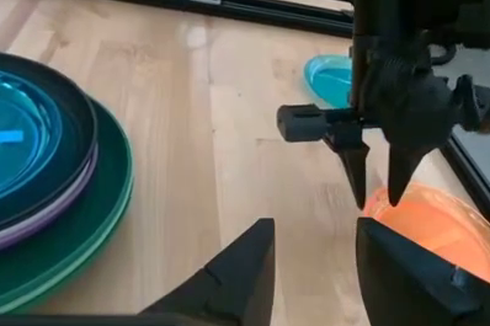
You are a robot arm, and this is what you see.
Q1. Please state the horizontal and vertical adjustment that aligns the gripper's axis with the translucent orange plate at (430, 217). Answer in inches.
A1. 6.1 inches to the right and 5.7 inches down

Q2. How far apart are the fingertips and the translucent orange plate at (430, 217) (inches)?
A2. 13.9 inches

